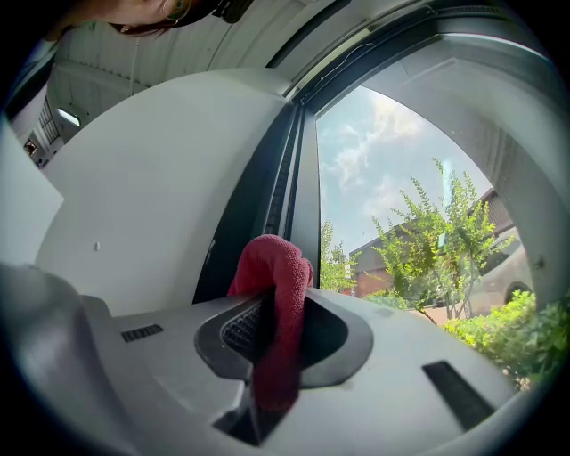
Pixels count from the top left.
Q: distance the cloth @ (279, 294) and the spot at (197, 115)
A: ~279 mm
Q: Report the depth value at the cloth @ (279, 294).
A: ~85 mm
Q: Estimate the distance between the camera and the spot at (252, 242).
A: ~107 mm
